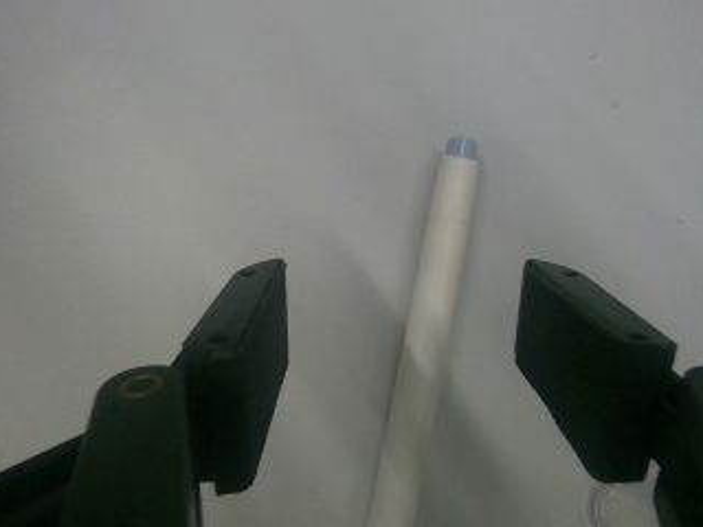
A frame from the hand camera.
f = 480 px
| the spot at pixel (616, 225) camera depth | 153 millimeters |
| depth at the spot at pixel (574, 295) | 84 millimeters |
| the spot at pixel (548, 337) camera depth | 90 millimeters |
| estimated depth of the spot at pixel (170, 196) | 158 millimeters |
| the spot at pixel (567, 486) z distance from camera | 135 millimeters |
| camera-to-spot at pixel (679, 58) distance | 166 millimeters |
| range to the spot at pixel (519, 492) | 135 millimeters |
